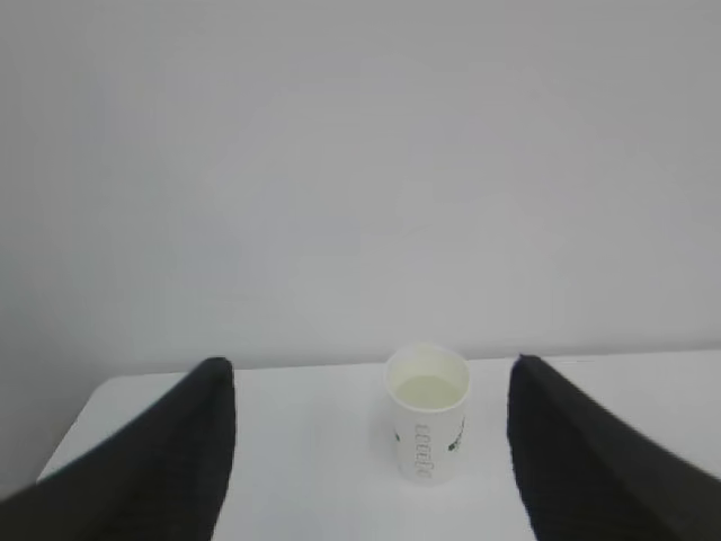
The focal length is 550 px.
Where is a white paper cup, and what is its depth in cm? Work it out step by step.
Pixel: (429, 433)
Edge pixels: (427, 344), (427, 484)
Apparent span = 484 - 344 = 140 px
Real span ≈ 12.9 cm
Distance = focal length * real span / apparent span = 550 * 12.9 / 140 = 50.7 cm
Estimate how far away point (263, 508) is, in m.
0.519
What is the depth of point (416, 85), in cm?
51.6
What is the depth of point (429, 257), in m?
0.626
